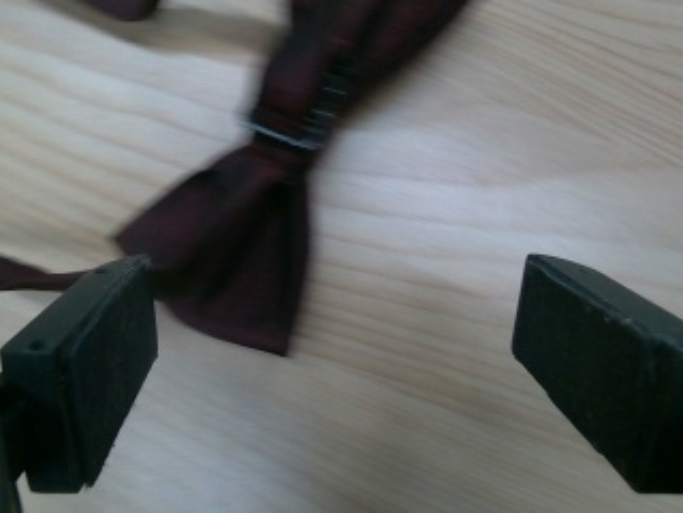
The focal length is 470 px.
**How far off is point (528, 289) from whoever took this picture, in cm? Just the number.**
9.5

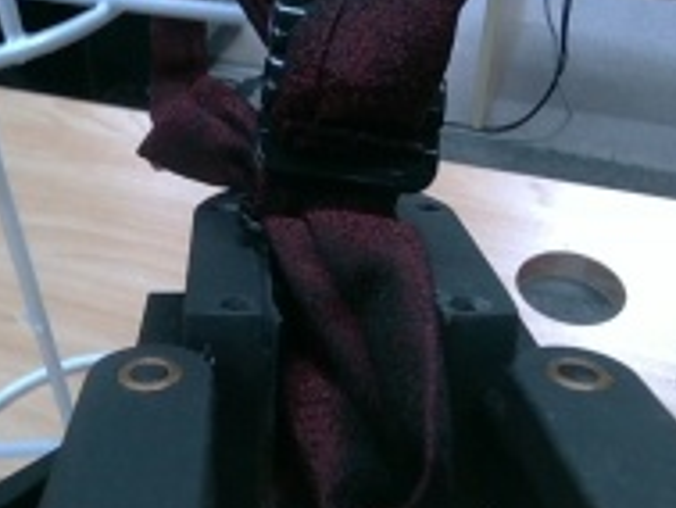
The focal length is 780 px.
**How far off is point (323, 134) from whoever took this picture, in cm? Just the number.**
8.8

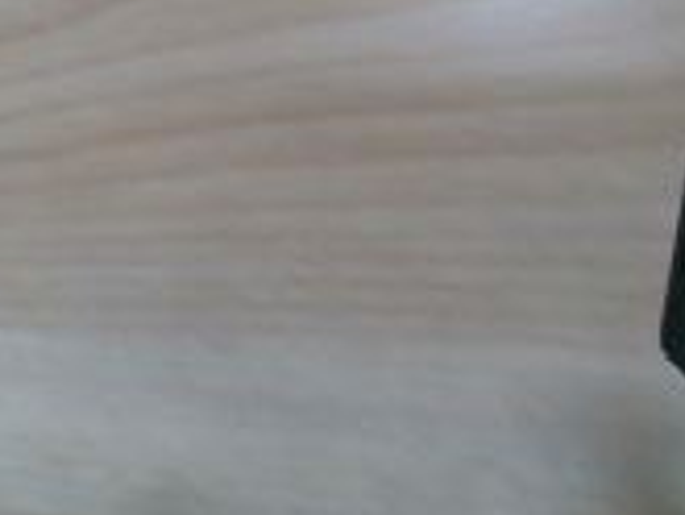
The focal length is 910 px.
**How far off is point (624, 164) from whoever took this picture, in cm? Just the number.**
14.7

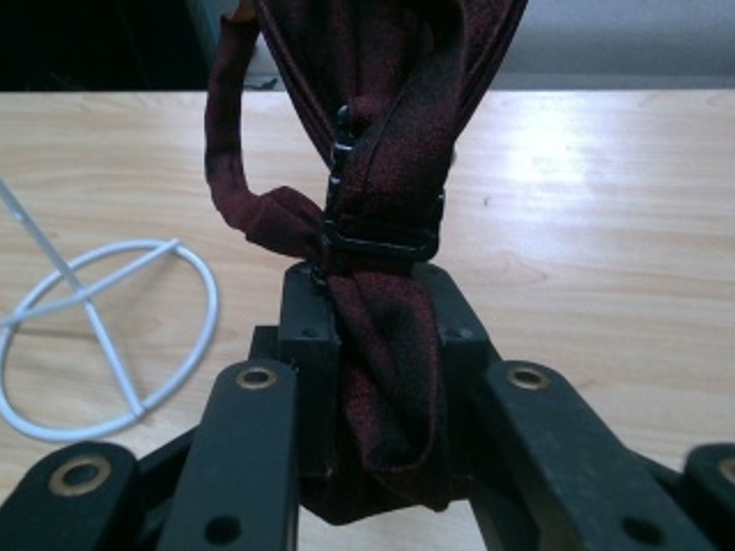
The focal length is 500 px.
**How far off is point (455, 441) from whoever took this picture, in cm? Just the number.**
8.0

